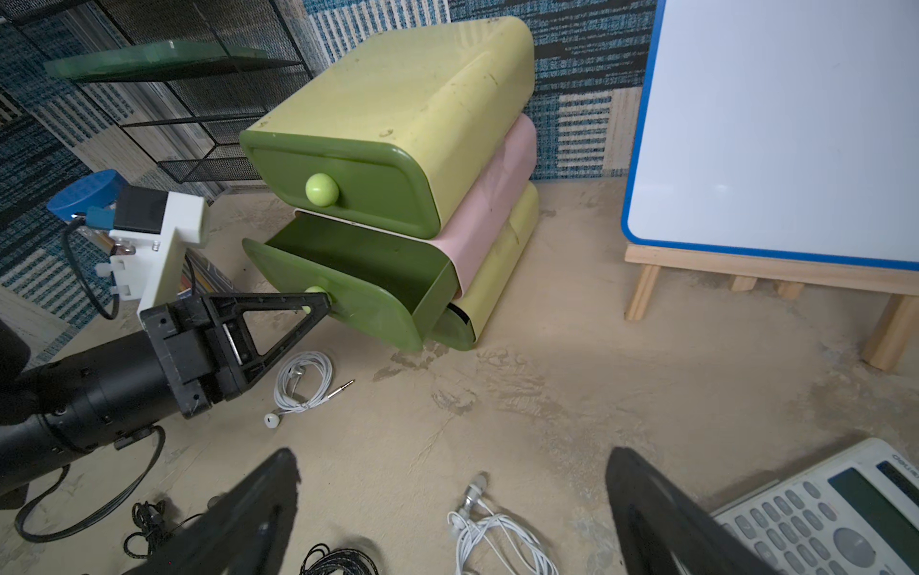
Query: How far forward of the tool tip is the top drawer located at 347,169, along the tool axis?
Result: Something like 18.0cm.
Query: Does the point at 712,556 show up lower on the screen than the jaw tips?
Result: Yes.
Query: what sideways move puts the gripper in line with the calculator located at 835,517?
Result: Around 25.2cm right.
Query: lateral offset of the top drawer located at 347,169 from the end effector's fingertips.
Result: 7.9cm left, approximately.
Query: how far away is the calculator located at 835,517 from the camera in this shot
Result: It's roughly 21.3cm from the lens.
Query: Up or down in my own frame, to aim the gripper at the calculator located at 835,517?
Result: Shift down.
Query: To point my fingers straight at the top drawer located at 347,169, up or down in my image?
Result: Up in the wrist-cam view.
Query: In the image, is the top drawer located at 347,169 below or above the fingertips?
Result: In the image, the top drawer located at 347,169 is above the fingertips.
